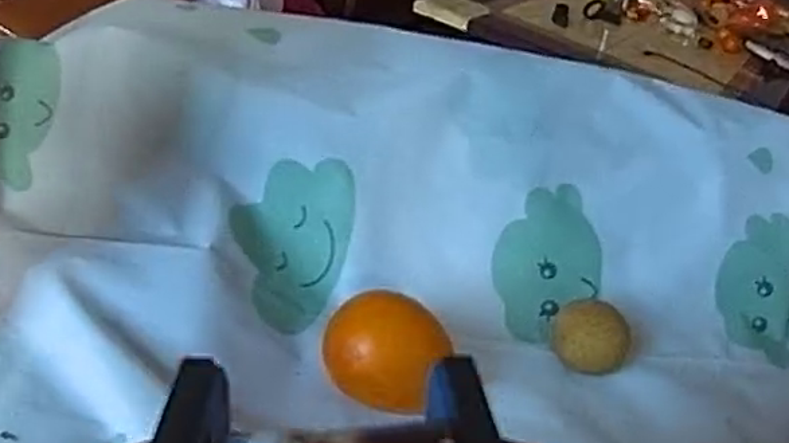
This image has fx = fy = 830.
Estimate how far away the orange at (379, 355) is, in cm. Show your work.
Real span ≈ 3.3 cm
Edges: (357, 401), (409, 297)
Span in pixels = √((409 − 357)² + (401 − 297)²) = 116 px
Depth = focal length × real span / span in pixels = 830 × 3.3 / 116 = 23.6 cm
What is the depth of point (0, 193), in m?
0.289
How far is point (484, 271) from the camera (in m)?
0.289
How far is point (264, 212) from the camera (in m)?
0.288
